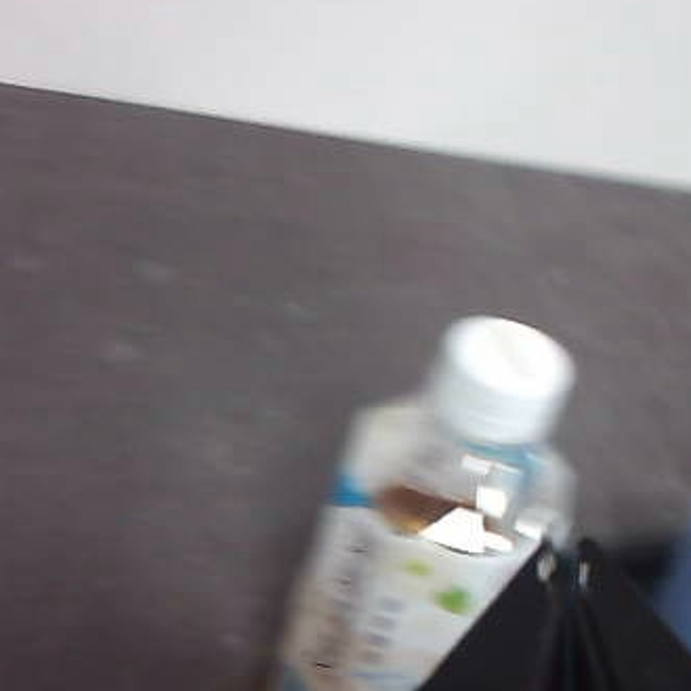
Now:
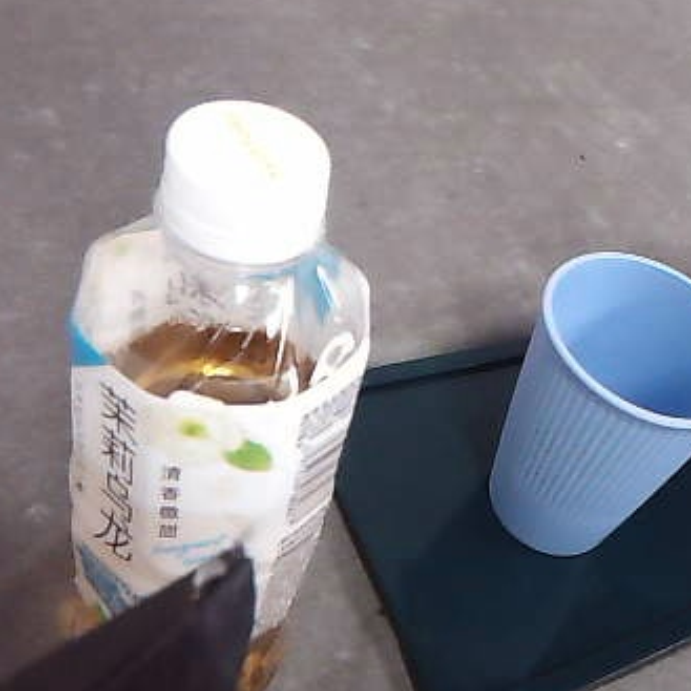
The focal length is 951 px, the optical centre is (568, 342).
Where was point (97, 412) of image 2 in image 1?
[342, 546]
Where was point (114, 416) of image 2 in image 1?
[356, 551]
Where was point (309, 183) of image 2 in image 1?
[540, 382]
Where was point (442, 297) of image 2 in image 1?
[599, 504]
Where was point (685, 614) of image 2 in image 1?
out of view
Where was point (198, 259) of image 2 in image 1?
[448, 430]
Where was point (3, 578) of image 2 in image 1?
out of view
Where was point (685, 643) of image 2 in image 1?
out of view
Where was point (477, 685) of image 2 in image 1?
out of view
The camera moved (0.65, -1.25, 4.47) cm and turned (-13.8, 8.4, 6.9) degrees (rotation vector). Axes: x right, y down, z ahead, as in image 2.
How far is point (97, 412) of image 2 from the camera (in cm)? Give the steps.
In image 1: (342, 546)
Lens distortion: small
Without the rotation = (342, 546) rotated by (13.8, -8.4, -6.9) degrees = (209, 352)
Parallax in x = 209 - 97 = 112 px
Pixels from centre = 209 - 568 = -359 px
Depth = (focal length * move right - pixels from centre * move ahead) / parallax = (951 * 0.65 - (-359) * 4.47) / 112 = (618.15 - (-1604.73)) / 112 = 2222.88 / 112 = 19.8 cm
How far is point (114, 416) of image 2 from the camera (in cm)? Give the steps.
In image 1: (356, 551)
Lens distortion: small
Without the rotation = (356, 551) rotated by (13.8, -8.4, -6.9) degrees = (225, 355)
Parallax in x = 225 - 114 = 111 px
Pixels from centre = 225 - 568 = -343 px
Depth = (focal length * move right - pixels from centre * move ahead) / parallax = (951 * 0.65 - (-343) * 4.47) / 111 = (618.15 - (-1533.21)) / 111 = 2151.36 / 111 = 19.4 cm
